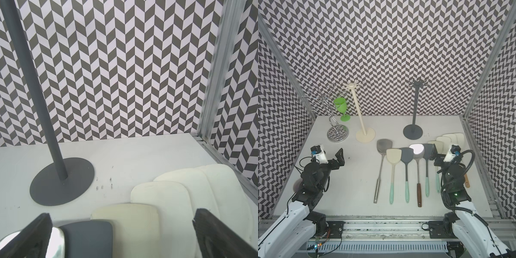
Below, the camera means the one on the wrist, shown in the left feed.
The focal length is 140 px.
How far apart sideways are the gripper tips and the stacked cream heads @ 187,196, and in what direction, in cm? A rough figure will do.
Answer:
right by 13
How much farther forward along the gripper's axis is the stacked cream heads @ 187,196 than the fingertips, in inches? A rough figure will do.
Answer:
5
